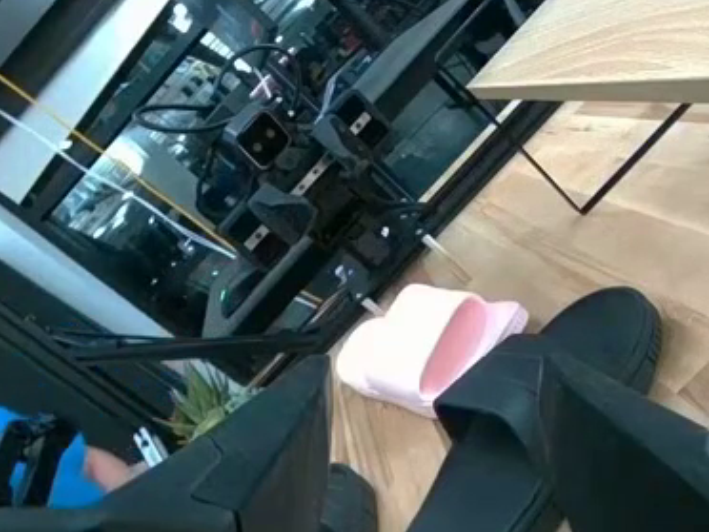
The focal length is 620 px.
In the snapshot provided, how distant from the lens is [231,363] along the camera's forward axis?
818mm

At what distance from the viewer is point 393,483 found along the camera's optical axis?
0.462 metres

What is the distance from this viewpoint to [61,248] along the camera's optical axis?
3637 mm

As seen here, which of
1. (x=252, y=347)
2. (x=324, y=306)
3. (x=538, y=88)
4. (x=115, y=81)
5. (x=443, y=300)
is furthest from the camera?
(x=115, y=81)

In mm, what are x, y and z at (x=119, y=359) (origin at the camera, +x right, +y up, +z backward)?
(-288, -115, -773)

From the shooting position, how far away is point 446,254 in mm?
692

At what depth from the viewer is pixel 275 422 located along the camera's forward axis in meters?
0.077

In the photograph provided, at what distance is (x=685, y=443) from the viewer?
0.231 ft

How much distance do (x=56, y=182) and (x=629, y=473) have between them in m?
3.941

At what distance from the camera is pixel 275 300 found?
3.570 feet

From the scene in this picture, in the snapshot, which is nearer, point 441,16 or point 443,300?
point 443,300

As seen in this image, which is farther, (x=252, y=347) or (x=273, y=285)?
(x=273, y=285)

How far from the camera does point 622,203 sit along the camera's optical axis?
477 millimetres

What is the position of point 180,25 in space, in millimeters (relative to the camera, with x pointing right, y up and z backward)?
(-985, 1364, -3579)

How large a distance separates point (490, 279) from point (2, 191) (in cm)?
368.7

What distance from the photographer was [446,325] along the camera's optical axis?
0.467 m

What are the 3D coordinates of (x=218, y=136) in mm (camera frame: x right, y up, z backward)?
(-137, 132, -639)

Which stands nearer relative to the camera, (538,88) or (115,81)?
(538,88)

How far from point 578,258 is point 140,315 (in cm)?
357.5

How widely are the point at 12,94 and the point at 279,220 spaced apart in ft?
11.497

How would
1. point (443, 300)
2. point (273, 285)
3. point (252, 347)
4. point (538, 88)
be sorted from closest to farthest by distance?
point (538, 88) < point (443, 300) < point (252, 347) < point (273, 285)

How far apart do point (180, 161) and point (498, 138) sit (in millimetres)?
3197

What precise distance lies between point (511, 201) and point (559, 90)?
0.341 m
